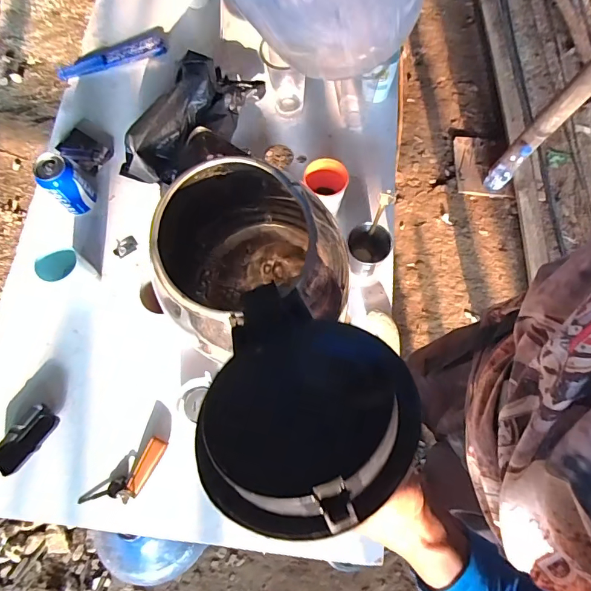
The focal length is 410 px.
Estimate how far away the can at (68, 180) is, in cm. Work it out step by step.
Endpoints: (37, 157), (93, 206)
Real span ≈ 13.5 cm
Span in pixels = √((93 − 37)² + (206 − 157)²) = 74 px
Distance = focal length × real span ÷ span in pixels = 410 × 13.5 ÷ 74 = 74.8 cm
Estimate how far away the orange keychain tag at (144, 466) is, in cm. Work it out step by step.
Endpoints: (161, 439), (122, 501)
Real span ≈ 11.4 cm
Span in pixels = √((161 − 122)² + (501 − 439)²) = 73 px
Distance = focal length × real span ÷ span in pixels = 410 × 11.4 ÷ 73 = 64.0 cm
